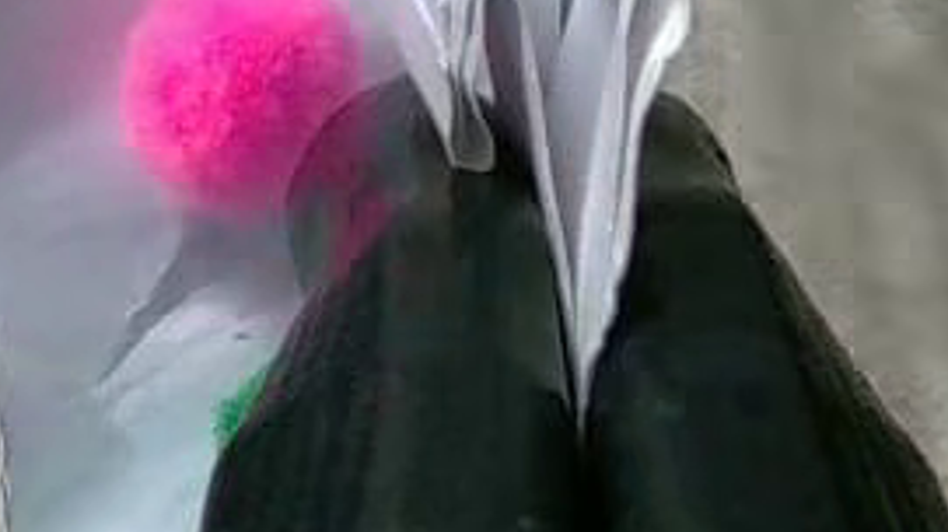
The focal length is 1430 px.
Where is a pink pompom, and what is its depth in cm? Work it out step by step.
Location: (239, 54)
Edge pixels: (141, 14), (316, 130)
Span in the image = √((316 - 141)² + (130 - 14)²) = 210 px
Actual span ≈ 1.7 cm
Depth = focal length × actual span / span in the image = 1430 × 1.7 / 210 = 11.6 cm
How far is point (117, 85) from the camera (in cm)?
11.1
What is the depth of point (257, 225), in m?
0.111
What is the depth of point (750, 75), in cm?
70.6
